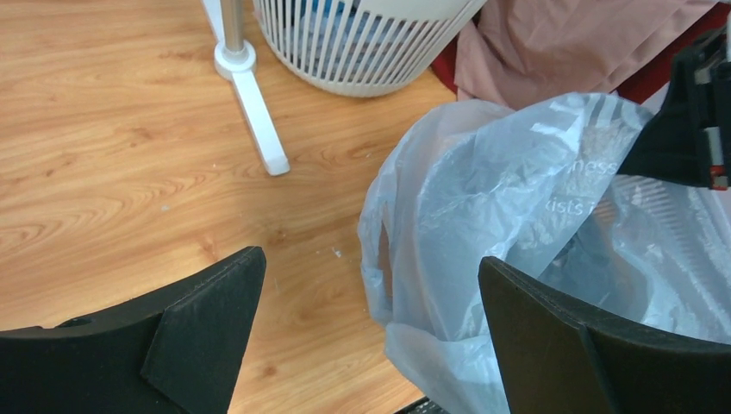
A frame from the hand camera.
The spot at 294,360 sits 18.7 inches from the camera.
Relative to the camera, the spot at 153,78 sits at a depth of 20.1 inches.
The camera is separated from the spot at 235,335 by 4.7 inches.
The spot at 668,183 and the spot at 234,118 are 19.9 inches apart.
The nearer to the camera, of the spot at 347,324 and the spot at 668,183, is the spot at 668,183.
